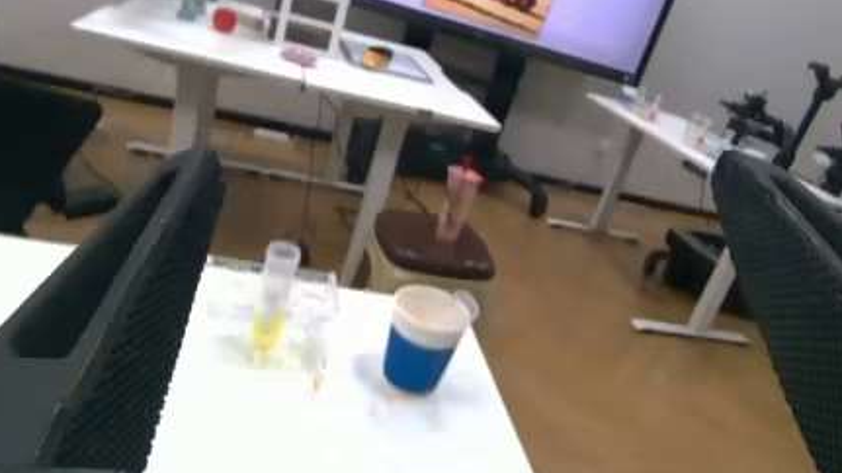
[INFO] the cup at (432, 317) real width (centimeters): 6.5
